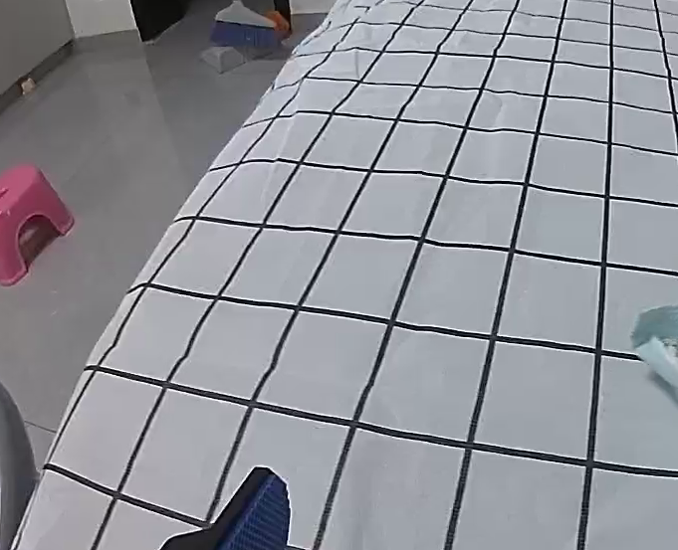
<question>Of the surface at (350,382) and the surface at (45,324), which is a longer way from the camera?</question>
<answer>surface at (45,324)</answer>
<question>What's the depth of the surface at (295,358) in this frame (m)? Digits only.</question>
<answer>0.227</answer>
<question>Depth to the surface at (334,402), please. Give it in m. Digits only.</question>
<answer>0.210</answer>
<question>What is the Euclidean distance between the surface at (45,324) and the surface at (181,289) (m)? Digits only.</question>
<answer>1.337</answer>
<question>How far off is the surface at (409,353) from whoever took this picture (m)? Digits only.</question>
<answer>0.219</answer>
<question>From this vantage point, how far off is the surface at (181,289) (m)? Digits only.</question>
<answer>0.266</answer>
